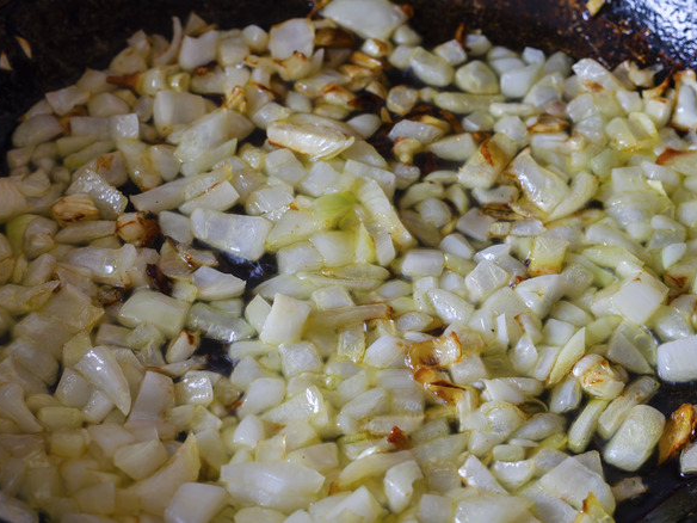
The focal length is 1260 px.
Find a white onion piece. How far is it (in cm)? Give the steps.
Pixel: (272, 484)
Edge pixels: (221, 479), (319, 488)
Apparent span = sqrt((319 - 221)^2 + (488 - 479)^2) = 98 px
Physical span: about 2.2 cm
Depth = focal length * physical span / apparent span = 1260 * 2.2 / 98 = 28.3 cm
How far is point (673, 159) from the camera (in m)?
0.355
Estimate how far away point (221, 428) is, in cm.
29.8
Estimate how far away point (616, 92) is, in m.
0.376
